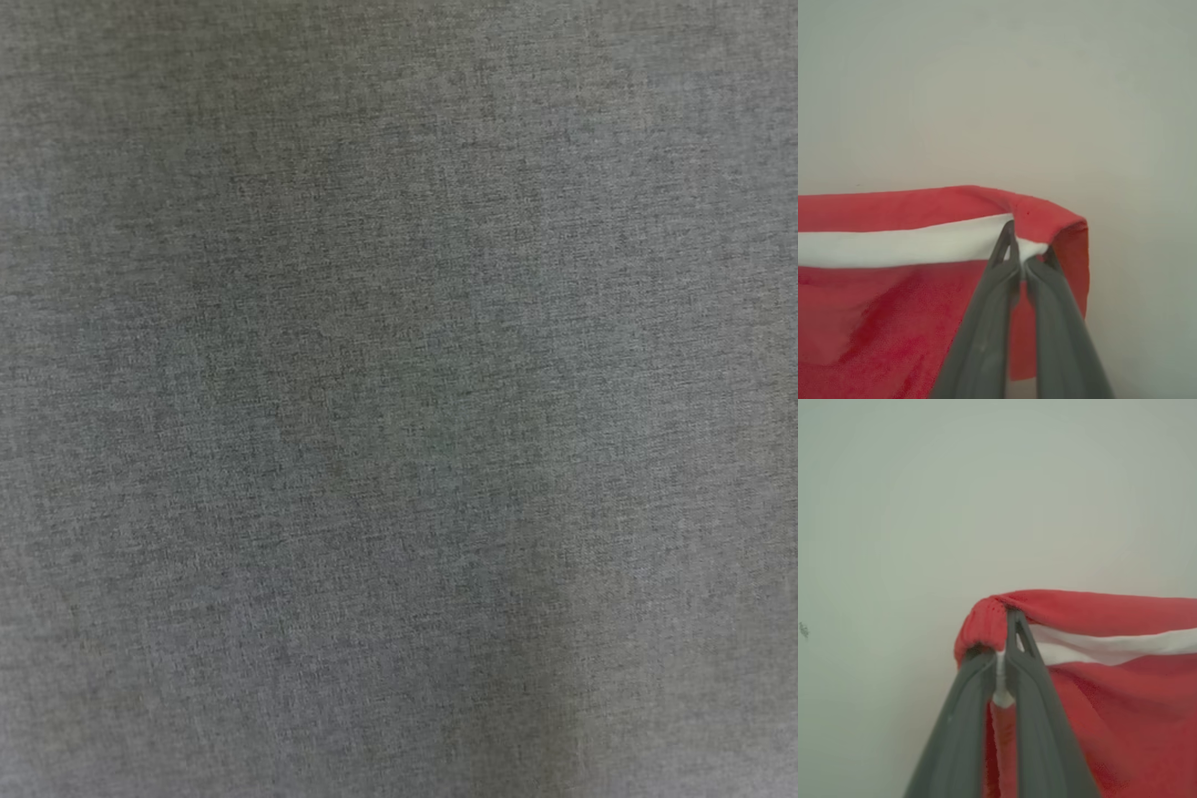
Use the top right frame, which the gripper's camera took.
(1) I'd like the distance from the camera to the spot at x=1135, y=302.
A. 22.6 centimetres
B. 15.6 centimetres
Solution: A
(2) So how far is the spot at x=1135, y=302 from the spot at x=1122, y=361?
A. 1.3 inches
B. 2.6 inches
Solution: B
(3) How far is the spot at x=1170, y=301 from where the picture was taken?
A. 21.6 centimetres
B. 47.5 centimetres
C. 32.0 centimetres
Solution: A
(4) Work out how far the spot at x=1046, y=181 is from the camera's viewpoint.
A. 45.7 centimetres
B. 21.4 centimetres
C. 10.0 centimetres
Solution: B
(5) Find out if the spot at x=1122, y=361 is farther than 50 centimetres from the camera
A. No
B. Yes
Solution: A
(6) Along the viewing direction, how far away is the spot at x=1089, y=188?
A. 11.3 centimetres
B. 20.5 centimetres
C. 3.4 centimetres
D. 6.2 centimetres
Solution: B
